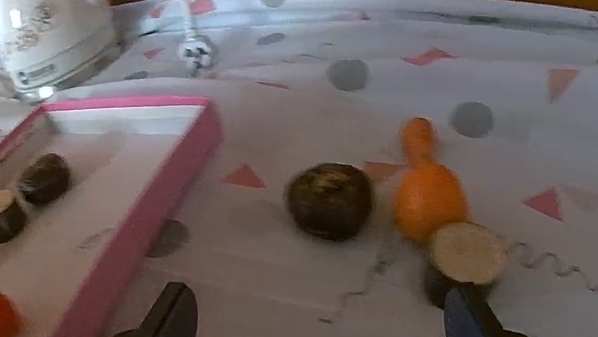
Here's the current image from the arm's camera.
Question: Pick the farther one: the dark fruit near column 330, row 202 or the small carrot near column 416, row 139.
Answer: the small carrot

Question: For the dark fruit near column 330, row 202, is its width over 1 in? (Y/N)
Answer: Y

